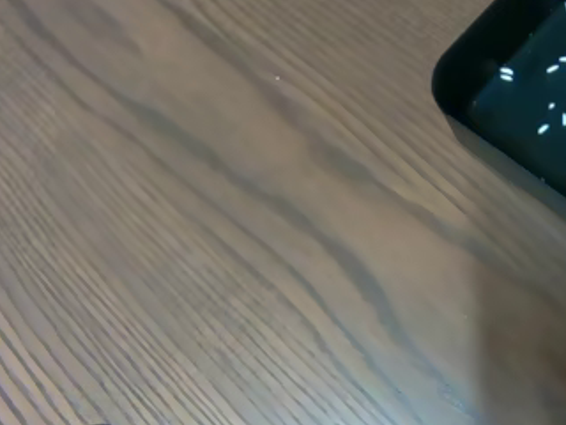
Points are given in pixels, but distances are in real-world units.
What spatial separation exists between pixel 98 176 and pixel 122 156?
19mm

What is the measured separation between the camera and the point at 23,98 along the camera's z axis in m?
0.425

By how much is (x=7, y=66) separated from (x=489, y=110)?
328 millimetres

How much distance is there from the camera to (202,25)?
39.4cm

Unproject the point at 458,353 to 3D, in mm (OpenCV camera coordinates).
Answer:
(84, 68, 263)

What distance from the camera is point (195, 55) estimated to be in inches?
15.24

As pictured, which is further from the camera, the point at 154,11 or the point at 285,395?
the point at 154,11

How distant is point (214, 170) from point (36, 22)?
0.194m

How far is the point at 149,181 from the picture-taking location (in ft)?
1.192

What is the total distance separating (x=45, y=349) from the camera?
1.137ft

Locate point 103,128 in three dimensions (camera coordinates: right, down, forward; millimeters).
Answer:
(-108, -52, 391)

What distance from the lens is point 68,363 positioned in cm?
33.8

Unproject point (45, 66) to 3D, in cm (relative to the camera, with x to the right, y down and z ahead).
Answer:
(-15.4, -9.6, 42.8)

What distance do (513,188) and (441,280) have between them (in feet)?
0.200

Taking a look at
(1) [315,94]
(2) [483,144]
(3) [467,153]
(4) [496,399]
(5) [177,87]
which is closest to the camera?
(4) [496,399]

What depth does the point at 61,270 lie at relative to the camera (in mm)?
363

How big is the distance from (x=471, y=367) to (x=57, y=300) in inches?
9.32

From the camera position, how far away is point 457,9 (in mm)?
332

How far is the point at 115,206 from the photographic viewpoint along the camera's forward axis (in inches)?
14.38

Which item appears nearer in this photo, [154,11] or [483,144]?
[483,144]

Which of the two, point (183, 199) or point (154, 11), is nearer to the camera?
point (183, 199)

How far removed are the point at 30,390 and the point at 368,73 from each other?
25.8 cm

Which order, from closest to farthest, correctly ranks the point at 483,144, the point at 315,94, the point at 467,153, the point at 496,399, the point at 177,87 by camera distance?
the point at 496,399 → the point at 483,144 → the point at 467,153 → the point at 315,94 → the point at 177,87
